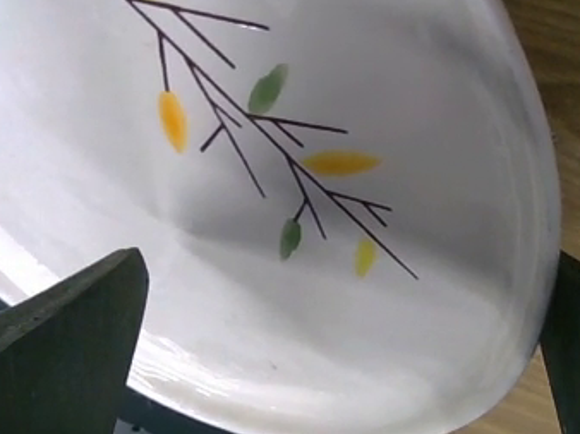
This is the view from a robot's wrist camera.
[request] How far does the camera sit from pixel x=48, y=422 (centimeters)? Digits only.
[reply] 11.0
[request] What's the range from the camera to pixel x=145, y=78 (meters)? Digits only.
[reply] 0.142
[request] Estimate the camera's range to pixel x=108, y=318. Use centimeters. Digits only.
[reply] 13.4
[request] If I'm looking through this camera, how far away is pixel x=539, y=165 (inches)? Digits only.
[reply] 4.5
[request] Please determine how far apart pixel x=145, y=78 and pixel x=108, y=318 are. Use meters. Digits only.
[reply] 0.049
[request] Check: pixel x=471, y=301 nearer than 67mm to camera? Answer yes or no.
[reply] no
